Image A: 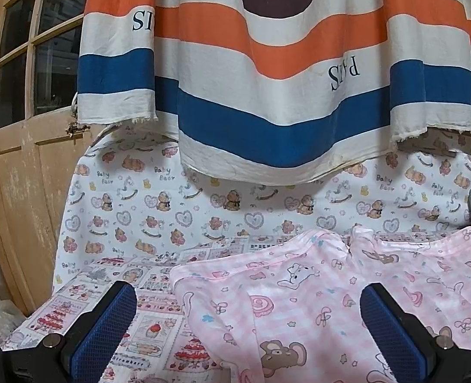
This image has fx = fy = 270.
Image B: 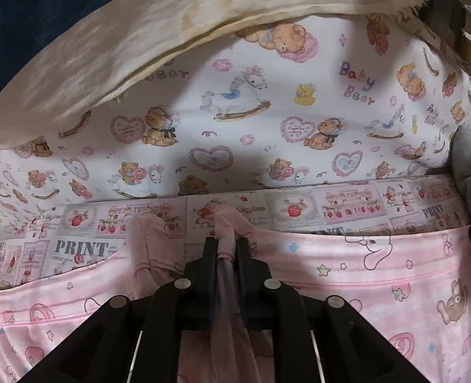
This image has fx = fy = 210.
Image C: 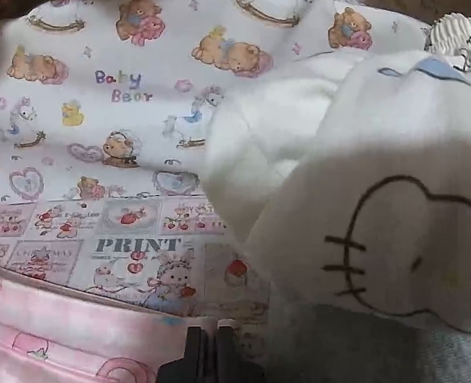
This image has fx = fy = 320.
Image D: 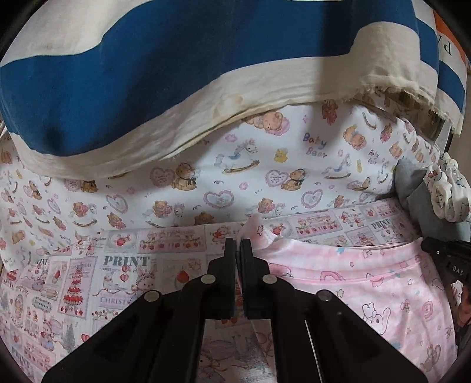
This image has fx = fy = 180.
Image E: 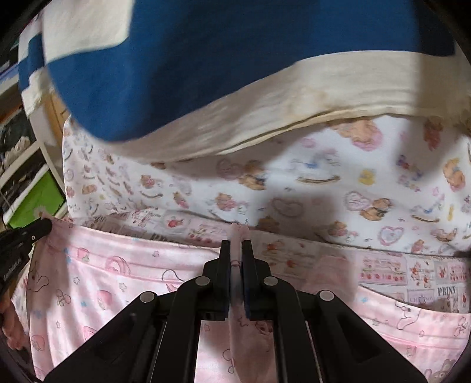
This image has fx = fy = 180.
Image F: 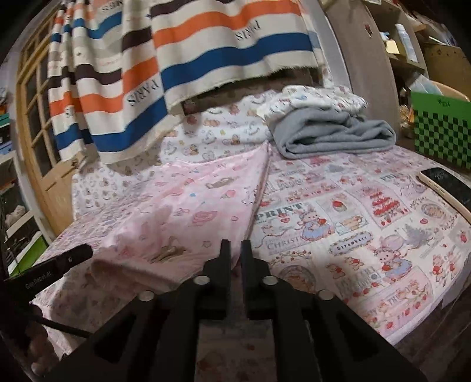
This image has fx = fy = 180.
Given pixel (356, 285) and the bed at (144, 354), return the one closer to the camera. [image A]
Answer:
the bed at (144, 354)
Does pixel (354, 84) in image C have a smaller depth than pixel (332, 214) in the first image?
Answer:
yes
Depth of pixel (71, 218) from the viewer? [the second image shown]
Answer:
roughly 13.5 centimetres
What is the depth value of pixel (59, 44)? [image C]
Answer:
roughly 16.7 centimetres
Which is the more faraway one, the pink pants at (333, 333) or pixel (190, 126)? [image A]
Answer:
pixel (190, 126)
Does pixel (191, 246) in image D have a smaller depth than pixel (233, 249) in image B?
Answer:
no
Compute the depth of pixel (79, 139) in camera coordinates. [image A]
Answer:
roughly 65.0 centimetres
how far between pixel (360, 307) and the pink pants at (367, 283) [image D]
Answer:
roughly 3.0 centimetres
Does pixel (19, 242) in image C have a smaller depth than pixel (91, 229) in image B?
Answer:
no
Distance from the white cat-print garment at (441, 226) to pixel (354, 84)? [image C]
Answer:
roughly 3.9 centimetres
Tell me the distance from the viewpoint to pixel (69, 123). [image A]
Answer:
roughly 63.7 centimetres
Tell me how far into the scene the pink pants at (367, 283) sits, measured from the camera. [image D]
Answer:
roughly 13.6 centimetres
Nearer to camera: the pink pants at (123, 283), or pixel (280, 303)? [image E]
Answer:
pixel (280, 303)
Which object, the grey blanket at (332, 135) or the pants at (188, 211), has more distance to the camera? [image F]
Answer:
the grey blanket
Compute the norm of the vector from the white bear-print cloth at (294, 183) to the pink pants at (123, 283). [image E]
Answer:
roughly 18.9 centimetres
